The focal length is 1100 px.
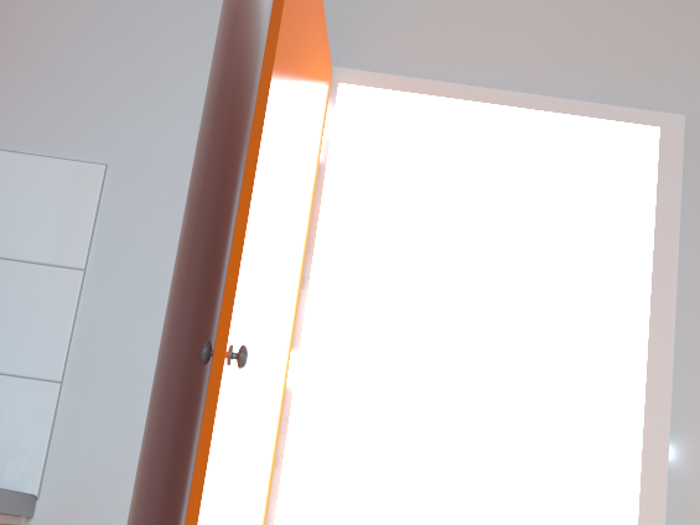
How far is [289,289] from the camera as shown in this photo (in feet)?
8.12

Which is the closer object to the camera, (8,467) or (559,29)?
(8,467)

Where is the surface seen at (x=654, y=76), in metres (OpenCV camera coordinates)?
(0.82, -0.50, 2.94)

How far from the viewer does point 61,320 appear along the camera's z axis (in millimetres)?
1775

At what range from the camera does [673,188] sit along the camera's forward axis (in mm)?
2830

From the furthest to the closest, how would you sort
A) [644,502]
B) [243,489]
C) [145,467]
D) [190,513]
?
[644,502] → [243,489] → [145,467] → [190,513]

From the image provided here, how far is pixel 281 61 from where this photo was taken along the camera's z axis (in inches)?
77.8

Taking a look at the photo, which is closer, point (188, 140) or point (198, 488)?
point (198, 488)

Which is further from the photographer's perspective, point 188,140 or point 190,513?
point 188,140

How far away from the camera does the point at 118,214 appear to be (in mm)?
1829

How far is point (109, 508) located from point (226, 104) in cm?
86

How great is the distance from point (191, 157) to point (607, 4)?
1.58 metres

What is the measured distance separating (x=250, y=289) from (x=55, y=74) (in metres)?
0.50

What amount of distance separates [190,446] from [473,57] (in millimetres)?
1275

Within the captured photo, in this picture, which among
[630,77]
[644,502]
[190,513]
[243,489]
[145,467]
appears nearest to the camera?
[190,513]

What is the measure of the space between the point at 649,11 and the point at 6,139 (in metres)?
1.86

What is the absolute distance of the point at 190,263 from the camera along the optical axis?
2.00 metres

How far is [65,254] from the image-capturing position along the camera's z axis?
1.80 metres

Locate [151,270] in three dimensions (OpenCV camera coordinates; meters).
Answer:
(-0.33, 0.01, 1.81)

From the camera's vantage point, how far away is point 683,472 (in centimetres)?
268

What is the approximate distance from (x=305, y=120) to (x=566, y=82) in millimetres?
869

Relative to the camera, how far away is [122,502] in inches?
67.5

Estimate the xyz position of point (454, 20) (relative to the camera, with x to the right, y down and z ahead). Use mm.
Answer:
(281, -655, 2954)
